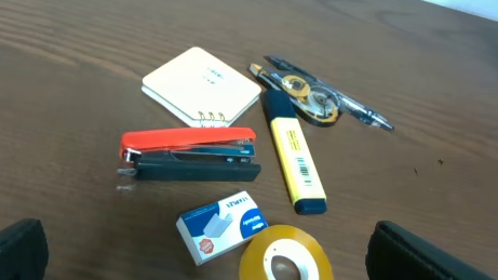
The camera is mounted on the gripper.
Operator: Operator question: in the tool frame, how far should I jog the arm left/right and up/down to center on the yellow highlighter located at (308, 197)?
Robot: 0.075 m right / 0.092 m down
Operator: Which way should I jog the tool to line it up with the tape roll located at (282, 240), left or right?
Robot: right
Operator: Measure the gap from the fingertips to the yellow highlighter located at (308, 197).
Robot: roughly 0.176 m
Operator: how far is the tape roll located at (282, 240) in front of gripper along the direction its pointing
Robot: roughly 0.093 m
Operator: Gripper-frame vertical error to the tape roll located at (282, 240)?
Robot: 0.096 m down
